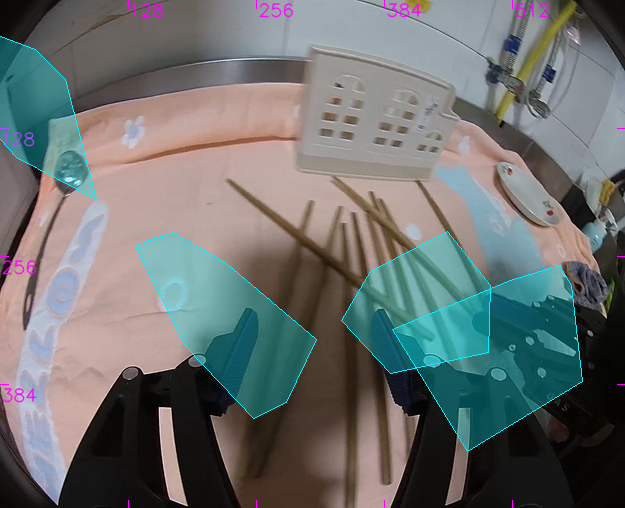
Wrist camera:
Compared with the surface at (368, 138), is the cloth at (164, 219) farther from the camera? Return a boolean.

False

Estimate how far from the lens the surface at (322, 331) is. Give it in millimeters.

164mm.

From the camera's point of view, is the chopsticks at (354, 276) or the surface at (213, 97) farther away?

The surface at (213, 97).

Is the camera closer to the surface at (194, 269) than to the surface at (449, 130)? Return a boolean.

True

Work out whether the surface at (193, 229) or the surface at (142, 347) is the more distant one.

The surface at (193, 229).

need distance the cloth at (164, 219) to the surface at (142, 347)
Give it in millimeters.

124mm.

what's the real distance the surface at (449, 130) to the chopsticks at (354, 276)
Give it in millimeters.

226mm.

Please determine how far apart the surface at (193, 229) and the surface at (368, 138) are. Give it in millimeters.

202mm.

